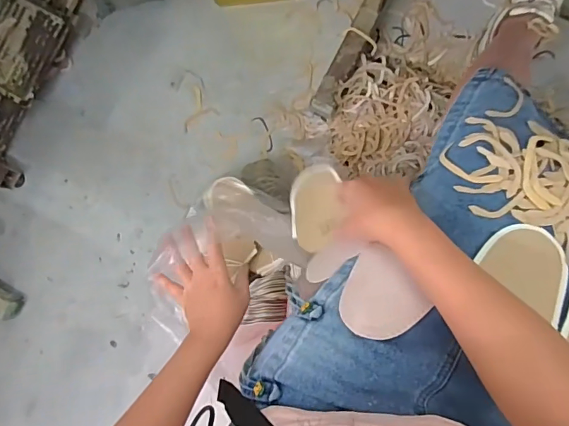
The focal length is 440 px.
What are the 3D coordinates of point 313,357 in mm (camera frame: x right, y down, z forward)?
(27, 140, 420)

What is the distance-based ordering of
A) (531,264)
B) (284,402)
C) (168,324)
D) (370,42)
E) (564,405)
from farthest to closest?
(370,42)
(168,324)
(531,264)
(284,402)
(564,405)

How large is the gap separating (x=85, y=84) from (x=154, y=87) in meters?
0.184

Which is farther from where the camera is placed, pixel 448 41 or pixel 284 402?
pixel 448 41

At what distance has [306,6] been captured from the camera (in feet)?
3.415

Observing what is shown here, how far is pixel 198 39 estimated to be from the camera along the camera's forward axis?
3.463 feet

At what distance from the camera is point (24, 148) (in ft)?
3.637

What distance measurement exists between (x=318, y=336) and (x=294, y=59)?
0.780 metres

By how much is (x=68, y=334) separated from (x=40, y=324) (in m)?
0.071

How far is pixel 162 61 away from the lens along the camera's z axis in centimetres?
107.4

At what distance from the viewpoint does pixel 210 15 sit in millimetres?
1044

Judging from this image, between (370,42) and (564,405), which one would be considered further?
(370,42)

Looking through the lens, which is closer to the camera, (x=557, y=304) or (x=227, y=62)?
(x=557, y=304)

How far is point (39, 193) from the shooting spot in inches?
43.32

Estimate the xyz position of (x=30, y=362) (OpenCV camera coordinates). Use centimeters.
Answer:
(-62.2, 36.8, 105.8)

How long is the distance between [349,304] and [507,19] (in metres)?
0.593

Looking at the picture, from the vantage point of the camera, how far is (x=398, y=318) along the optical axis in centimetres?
41.1

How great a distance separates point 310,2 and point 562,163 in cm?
75.7

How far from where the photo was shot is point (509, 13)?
0.726 metres

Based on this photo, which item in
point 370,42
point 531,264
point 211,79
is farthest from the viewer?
point 211,79

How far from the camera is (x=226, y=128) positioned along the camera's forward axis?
1.048 metres

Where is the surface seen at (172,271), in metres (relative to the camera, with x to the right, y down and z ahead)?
(-0.137, 0.072, 0.533)

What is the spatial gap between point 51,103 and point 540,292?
1.137 metres
